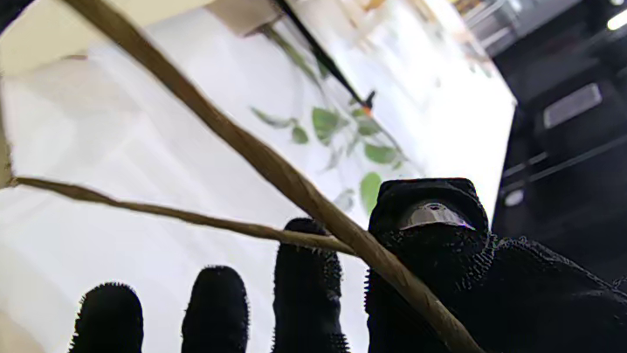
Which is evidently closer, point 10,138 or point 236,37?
point 10,138

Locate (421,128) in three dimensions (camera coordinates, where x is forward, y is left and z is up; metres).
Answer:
(1.381, -0.311, 0.135)

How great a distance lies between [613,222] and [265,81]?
244.5 centimetres

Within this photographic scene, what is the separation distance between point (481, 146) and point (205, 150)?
1178 millimetres

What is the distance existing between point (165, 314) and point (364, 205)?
0.430 meters

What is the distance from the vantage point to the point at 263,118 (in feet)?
2.650

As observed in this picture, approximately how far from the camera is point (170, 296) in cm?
54.4

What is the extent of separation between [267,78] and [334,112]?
153 mm

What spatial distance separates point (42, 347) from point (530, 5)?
272.0 centimetres

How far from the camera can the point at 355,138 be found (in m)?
0.951

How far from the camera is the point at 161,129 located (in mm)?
666

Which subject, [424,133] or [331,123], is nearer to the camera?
[331,123]

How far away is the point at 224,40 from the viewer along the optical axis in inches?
33.21

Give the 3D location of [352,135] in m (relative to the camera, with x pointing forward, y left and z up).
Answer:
(0.948, -0.077, 0.079)

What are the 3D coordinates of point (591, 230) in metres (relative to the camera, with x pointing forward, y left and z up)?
(2.616, -1.555, -0.302)

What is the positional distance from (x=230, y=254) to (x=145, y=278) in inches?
4.65

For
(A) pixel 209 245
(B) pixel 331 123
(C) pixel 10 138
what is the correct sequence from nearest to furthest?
(C) pixel 10 138 < (A) pixel 209 245 < (B) pixel 331 123

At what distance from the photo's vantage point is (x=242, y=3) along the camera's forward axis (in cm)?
90.3

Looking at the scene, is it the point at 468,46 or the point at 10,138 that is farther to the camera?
the point at 468,46

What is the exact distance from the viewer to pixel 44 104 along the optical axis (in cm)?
57.3

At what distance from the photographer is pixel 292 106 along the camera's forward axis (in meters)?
0.872

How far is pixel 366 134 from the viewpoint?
3.215ft

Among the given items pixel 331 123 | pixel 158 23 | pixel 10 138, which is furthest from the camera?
pixel 331 123
